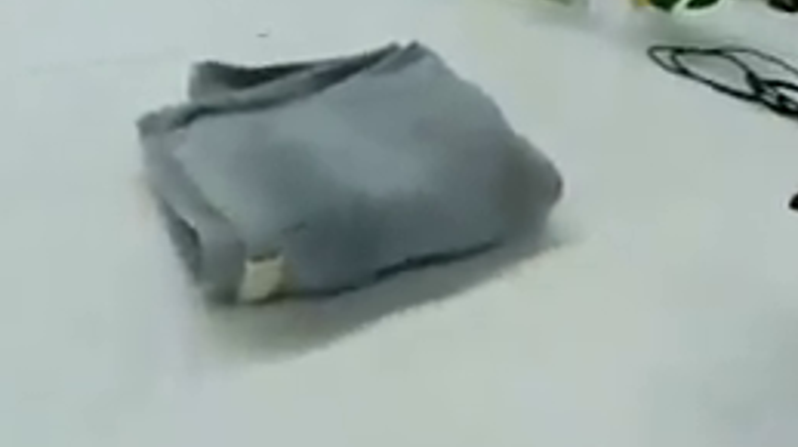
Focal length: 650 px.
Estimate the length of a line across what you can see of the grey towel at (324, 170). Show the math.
Physical span ≈ 19.4 cm
Edges: (155, 191), (532, 146)
Apparent span = √((532 − 155)² + (191 − 146)²) = 380 px
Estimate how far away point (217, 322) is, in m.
0.260
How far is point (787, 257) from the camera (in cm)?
39.3
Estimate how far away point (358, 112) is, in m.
0.372
